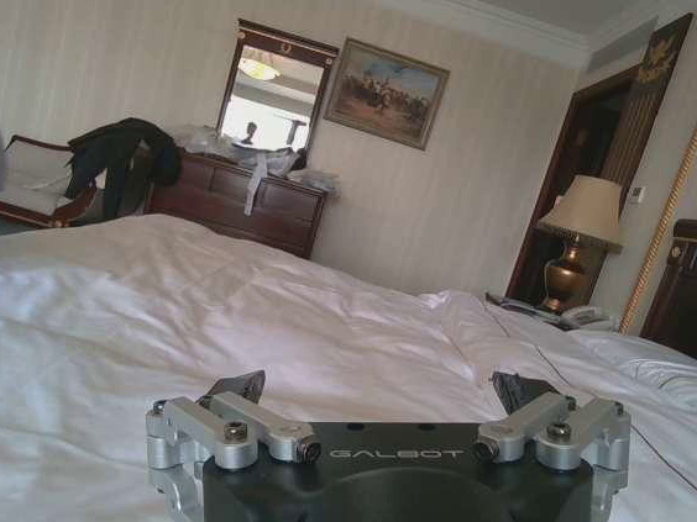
- estimated depth of the surface at <649, 497>: 0.5 m
- closest between the surface at <612, 270> and the surface at <515, 85>: the surface at <612, 270>
- the surface at <136, 236> vs the surface at <287, 242> nearer: the surface at <136, 236>
